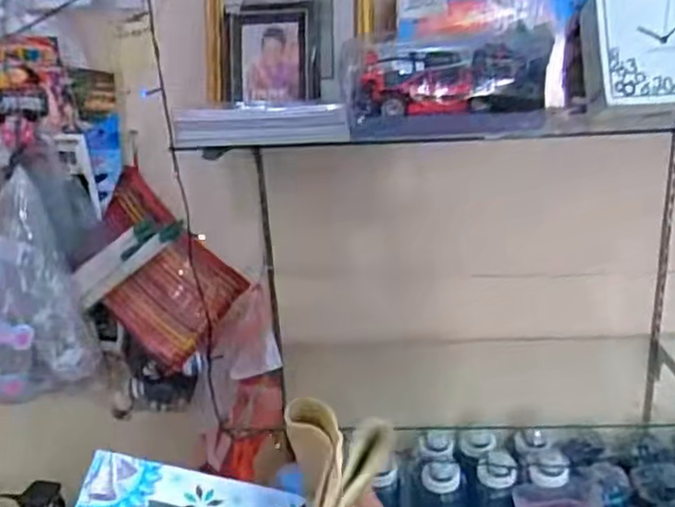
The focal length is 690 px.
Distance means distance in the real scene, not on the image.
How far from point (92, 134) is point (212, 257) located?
27.3cm

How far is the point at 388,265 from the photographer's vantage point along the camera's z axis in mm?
1377

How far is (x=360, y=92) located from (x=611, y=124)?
0.306m

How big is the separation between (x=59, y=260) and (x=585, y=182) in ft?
2.887

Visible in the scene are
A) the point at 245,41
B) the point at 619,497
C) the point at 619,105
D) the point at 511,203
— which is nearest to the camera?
the point at 619,105

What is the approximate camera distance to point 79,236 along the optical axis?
1.123 metres

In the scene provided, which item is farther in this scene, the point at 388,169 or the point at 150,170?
the point at 388,169

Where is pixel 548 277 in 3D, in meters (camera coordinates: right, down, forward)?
(0.391, 0.044, 1.277)

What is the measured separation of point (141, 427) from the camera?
4.252ft

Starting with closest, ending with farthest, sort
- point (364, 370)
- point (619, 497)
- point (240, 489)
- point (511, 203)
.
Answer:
point (240, 489), point (619, 497), point (511, 203), point (364, 370)

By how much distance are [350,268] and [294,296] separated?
5.02 inches

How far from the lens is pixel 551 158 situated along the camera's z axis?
1.214 m

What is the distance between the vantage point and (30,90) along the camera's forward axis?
1062 millimetres

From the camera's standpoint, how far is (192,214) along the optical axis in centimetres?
112.1

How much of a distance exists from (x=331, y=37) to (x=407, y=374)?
697 mm

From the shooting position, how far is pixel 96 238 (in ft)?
3.636

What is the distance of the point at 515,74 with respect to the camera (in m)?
0.837

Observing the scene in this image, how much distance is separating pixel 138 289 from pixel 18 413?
1.307ft

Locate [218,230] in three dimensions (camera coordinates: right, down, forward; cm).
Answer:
(-19.5, -3.7, 113.2)

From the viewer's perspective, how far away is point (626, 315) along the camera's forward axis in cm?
121.4

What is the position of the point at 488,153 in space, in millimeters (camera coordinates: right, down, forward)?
(277, -184, 1264)

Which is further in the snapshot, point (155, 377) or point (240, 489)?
point (155, 377)

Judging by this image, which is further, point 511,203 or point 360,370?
point 360,370
